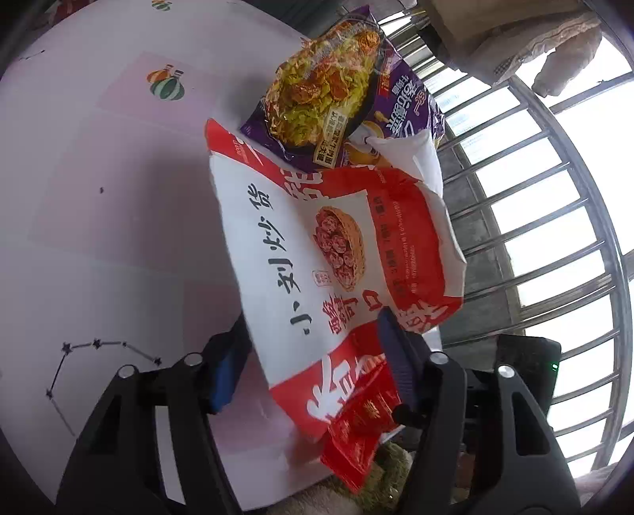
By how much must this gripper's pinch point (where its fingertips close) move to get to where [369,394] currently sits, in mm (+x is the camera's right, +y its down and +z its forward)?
(37, 68, 21)

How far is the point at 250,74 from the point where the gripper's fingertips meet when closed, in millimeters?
233

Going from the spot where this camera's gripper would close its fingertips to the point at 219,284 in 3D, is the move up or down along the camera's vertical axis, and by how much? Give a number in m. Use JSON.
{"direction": "up", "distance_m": 0.019}

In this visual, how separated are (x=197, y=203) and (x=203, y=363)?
0.081m

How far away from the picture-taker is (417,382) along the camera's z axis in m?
0.074

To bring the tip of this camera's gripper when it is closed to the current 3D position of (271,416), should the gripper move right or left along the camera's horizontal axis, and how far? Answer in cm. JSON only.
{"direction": "left", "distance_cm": 2.3}

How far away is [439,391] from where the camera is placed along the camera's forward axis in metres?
0.065

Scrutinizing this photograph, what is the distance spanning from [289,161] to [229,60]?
135mm

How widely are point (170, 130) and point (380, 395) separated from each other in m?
0.227

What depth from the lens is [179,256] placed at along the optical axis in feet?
0.329

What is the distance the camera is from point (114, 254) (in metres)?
0.077

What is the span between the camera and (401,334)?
0.095 m

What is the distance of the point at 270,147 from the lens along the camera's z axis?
18.2 cm

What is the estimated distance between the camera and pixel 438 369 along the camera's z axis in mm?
74

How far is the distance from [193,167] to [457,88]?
126.3 centimetres

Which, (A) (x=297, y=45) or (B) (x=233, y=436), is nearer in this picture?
(B) (x=233, y=436)

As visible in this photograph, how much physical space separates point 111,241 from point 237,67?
0.208 m

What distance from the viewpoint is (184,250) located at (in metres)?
0.103

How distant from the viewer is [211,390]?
6.6cm

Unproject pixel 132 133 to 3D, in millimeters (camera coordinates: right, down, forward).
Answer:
(-103, -66, 94)

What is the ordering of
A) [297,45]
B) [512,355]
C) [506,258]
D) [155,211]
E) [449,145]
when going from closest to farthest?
[155,211] < [512,355] < [297,45] < [506,258] < [449,145]

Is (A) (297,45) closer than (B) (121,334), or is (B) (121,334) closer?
(B) (121,334)

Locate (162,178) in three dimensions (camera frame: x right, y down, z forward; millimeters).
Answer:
(-81, -39, 104)

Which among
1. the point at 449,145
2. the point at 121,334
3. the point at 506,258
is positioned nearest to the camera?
the point at 121,334

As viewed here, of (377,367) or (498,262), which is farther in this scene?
(498,262)

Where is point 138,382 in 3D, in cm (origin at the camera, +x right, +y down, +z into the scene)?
(-6.4, 4.6, 5.9)

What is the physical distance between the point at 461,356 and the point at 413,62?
5.133 feet
